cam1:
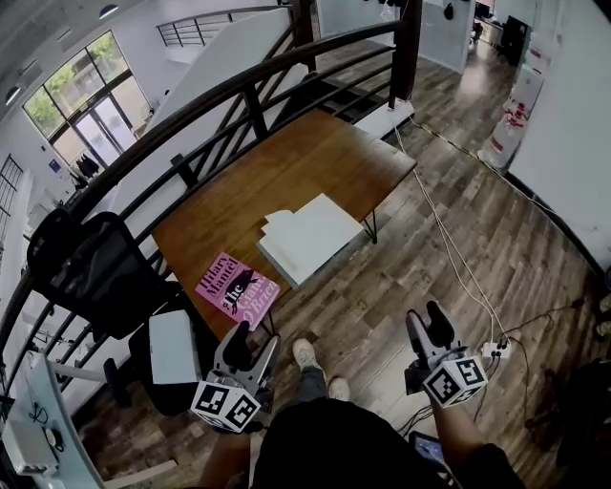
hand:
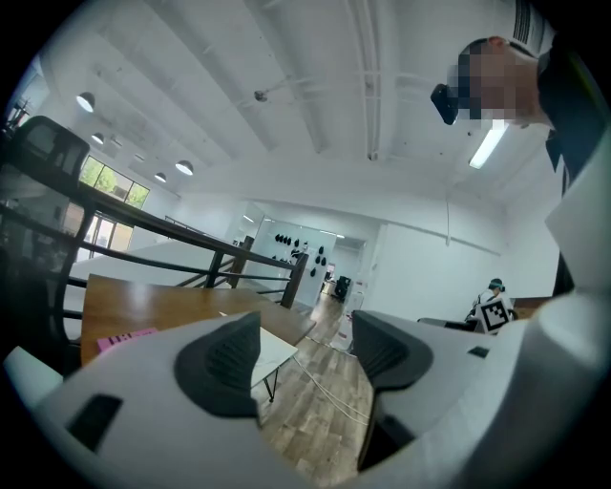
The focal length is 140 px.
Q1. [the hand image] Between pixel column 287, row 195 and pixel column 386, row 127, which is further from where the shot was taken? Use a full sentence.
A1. For pixel column 386, row 127 versus pixel column 287, row 195, the deeper object is pixel column 287, row 195.

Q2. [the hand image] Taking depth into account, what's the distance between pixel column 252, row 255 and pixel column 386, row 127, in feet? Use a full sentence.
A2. The estimated distance from pixel column 386, row 127 to pixel column 252, row 255 is 8.6 ft.

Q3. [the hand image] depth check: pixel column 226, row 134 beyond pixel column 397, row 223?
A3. Yes.

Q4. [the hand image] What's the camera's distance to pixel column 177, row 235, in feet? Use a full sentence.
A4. The z-distance from the camera to pixel column 177, row 235 is 2.1 ft.

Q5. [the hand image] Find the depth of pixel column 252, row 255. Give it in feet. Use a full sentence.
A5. From the lens, pixel column 252, row 255 is about 4.1 ft away.

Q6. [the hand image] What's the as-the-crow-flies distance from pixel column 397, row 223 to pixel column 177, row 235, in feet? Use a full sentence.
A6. In the real scene, pixel column 397, row 223 and pixel column 177, row 235 are separated by 8.4 ft, point to point.

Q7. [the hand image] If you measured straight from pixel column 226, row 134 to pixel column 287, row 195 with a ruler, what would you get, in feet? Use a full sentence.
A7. The estimated distance from pixel column 287, row 195 to pixel column 226, row 134 is 8.3 ft.

